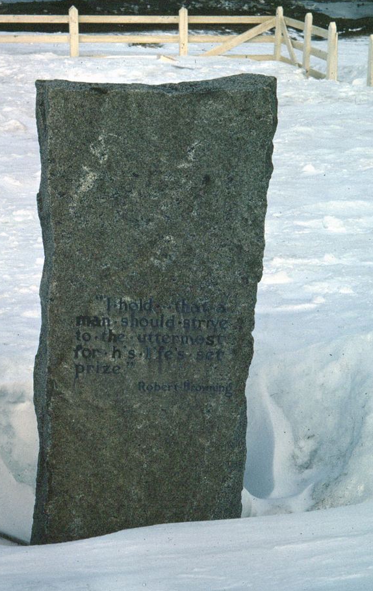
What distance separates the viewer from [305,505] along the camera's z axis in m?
4.70

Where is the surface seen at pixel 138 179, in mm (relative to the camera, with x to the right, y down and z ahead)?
(-212, -516, 4012)

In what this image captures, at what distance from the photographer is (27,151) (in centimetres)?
1168

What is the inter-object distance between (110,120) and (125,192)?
32 centimetres

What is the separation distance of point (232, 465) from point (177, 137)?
1.64 metres

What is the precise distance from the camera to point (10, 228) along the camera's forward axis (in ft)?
28.1

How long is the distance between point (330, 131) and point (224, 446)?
9.26 meters

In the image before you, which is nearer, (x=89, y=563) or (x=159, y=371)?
(x=89, y=563)

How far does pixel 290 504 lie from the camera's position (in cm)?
474

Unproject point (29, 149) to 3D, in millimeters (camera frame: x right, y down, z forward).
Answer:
(-2046, -1896, 11757)

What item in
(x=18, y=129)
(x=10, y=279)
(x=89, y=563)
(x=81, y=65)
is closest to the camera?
(x=89, y=563)

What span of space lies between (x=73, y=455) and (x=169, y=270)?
3.35 ft

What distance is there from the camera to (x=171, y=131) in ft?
13.2

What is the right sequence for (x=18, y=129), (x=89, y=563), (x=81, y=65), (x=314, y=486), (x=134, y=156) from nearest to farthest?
(x=89, y=563) < (x=134, y=156) < (x=314, y=486) < (x=18, y=129) < (x=81, y=65)

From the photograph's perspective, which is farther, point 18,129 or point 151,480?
point 18,129

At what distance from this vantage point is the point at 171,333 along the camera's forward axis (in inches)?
166

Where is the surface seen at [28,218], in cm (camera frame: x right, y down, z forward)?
(-157, -76, 892)

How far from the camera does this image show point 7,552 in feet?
11.6

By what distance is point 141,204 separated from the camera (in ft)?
13.2

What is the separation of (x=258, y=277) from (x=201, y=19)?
17.2 metres

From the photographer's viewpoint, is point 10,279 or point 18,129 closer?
point 10,279

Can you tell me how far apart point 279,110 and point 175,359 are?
10.9 meters

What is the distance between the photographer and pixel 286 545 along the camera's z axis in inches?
129
